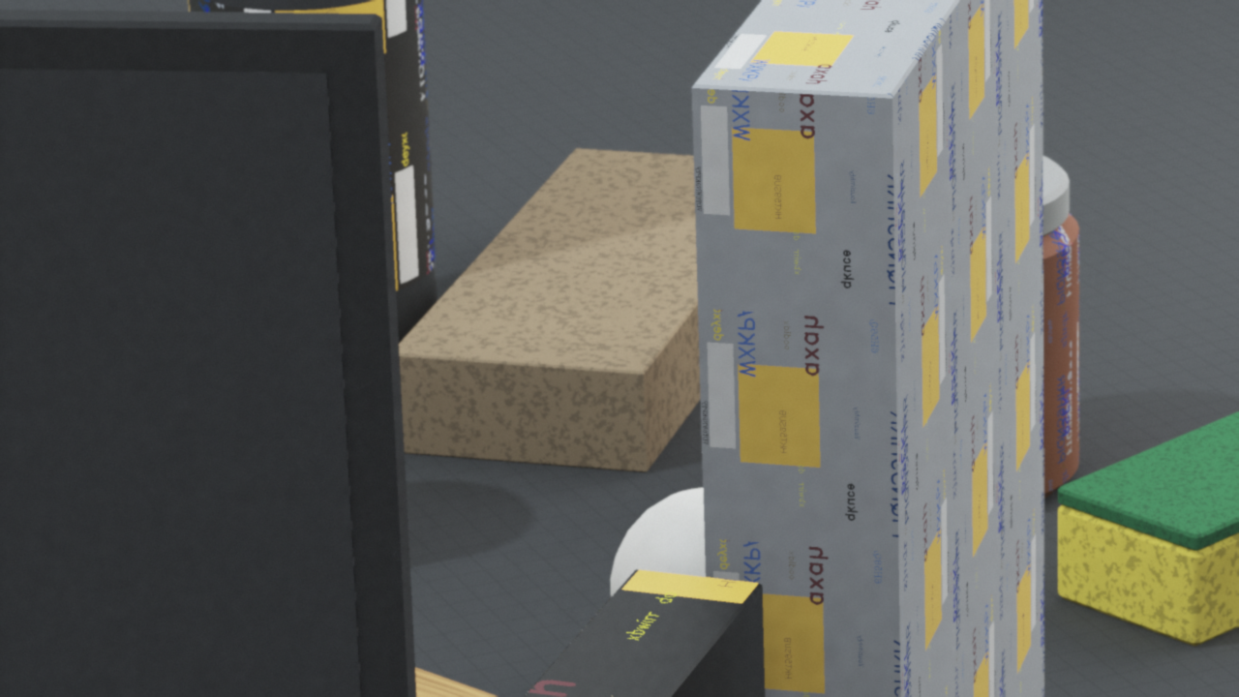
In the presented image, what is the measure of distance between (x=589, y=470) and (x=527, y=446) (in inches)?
0.98

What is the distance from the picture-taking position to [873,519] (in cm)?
137.0

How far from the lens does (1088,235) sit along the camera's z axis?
2090mm

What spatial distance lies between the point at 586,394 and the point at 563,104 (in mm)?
430

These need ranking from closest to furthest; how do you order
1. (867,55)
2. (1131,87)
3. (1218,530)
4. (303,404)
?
(303,404) → (867,55) → (1218,530) → (1131,87)

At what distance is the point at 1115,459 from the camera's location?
186.4 centimetres

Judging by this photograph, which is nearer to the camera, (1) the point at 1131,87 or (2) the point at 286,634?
(2) the point at 286,634

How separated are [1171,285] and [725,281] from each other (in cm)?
70.2

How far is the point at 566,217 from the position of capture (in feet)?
6.601

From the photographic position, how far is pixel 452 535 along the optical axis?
1817 mm

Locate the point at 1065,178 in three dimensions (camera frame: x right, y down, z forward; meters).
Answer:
(0.157, -0.060, 1.809)

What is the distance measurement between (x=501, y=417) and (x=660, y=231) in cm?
15.0

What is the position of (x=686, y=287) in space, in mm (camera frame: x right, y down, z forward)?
(25, -23, 1932)

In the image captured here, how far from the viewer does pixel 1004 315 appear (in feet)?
4.921

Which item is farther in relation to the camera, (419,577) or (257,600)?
(419,577)

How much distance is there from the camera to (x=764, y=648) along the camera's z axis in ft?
4.568

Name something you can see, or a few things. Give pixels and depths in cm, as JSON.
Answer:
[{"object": "box", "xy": [567, 325], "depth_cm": 189.9}]

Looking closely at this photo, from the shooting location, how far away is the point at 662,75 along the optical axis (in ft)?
7.566
